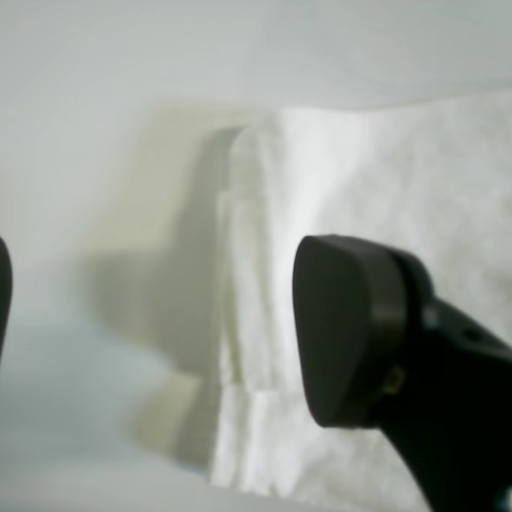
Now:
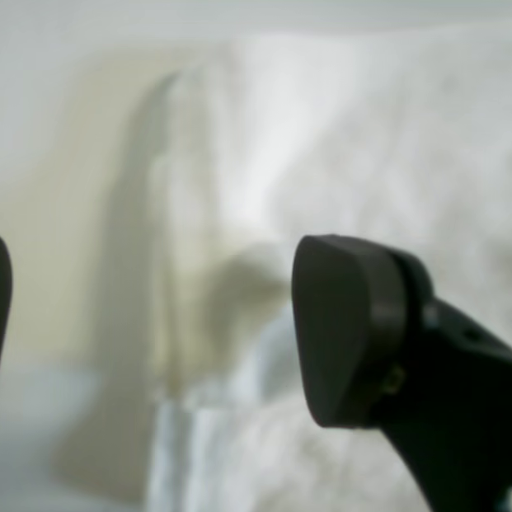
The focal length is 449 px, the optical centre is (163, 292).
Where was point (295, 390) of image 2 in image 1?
hidden
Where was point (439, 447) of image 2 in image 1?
on the gripper
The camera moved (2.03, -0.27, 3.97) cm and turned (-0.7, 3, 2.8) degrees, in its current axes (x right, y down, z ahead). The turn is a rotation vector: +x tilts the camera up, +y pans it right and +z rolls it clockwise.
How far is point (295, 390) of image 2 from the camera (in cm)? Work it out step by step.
Same point in image 1: hidden, so can't triangulate
Depth by eye: about 14.7 cm
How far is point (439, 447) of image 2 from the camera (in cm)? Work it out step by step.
Same point in image 1: it moves with the camera, so can't triangulate
Depth by eye: about 7.0 cm
